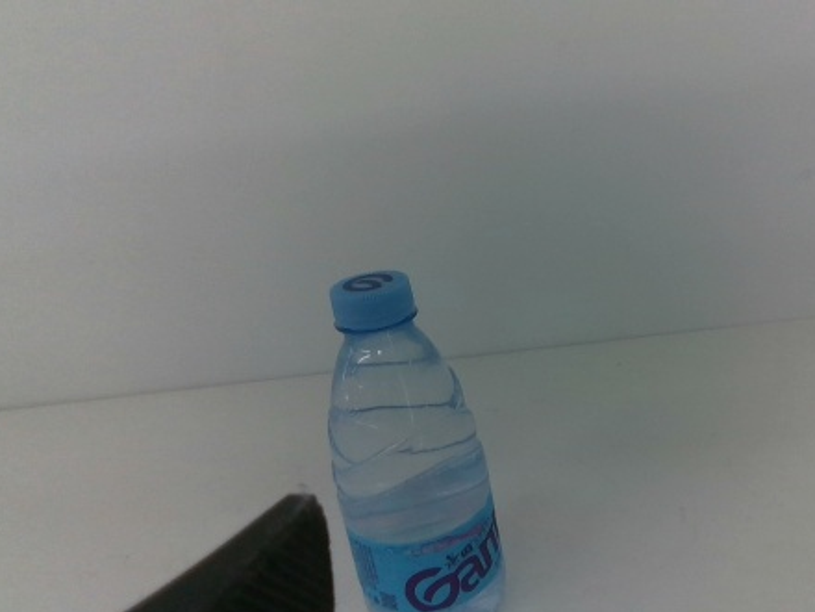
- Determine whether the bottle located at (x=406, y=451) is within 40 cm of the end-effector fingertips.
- yes
